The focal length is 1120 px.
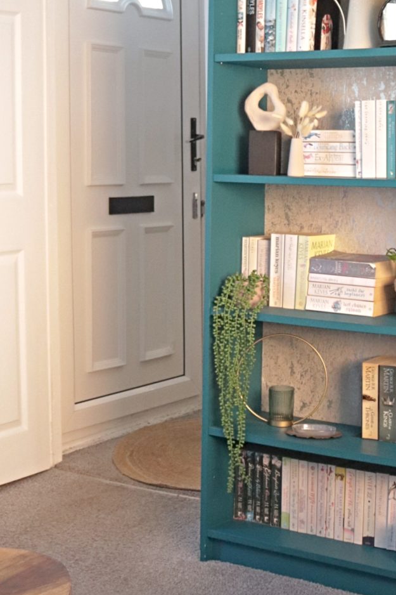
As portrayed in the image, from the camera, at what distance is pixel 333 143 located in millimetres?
3358

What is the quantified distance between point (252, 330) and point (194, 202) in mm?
2067

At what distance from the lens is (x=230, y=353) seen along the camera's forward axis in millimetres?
3498

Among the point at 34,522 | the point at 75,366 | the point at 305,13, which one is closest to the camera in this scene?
the point at 305,13

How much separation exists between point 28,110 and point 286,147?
127cm

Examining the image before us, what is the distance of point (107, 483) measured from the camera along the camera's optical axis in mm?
4425

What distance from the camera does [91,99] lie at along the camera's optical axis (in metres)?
4.88

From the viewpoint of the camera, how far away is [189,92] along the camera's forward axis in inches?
213

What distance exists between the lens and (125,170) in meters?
5.09

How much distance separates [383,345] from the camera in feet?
11.7

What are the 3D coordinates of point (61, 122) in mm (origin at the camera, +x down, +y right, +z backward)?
(-740, -575, -4702)

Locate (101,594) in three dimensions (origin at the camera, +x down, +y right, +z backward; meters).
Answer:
(0.86, -0.28, -3.36)

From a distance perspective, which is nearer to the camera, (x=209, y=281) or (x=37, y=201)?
(x=209, y=281)

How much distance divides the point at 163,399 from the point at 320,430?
6.57 feet

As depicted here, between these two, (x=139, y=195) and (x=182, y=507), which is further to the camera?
(x=139, y=195)

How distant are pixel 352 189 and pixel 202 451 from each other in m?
0.96

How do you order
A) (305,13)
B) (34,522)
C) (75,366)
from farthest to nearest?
(75,366), (34,522), (305,13)

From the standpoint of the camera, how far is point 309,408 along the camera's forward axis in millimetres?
3710

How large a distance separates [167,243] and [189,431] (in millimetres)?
903

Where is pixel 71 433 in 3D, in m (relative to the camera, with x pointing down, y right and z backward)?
(0.58, -0.54, -4.93)

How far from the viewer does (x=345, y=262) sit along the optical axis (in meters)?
3.38

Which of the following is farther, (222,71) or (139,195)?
(139,195)

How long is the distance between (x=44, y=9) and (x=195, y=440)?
6.35 ft
